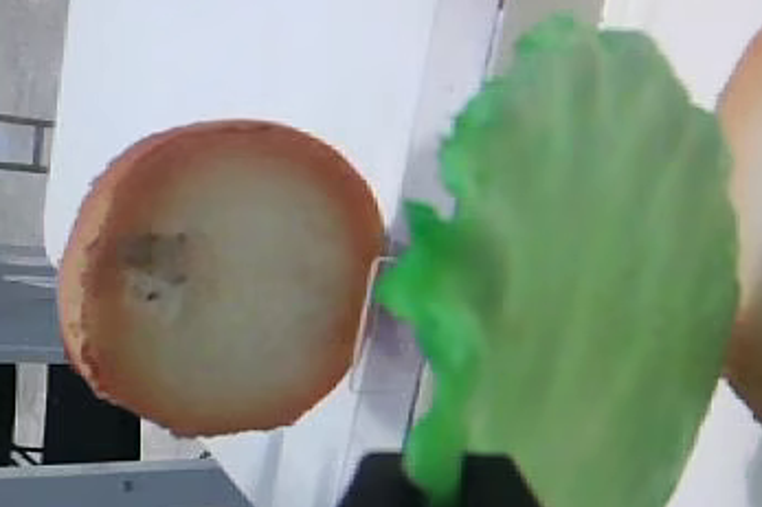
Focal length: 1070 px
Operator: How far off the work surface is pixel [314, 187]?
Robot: Its height is 3.7 centimeters.
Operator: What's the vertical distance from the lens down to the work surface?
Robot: The camera is at 18.2 centimeters.
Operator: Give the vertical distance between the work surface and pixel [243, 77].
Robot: It's 0.0 centimeters up.
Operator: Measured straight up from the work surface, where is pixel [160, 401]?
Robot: Its height is 7.7 centimeters.
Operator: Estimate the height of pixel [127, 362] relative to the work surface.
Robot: It's 8.7 centimeters up.
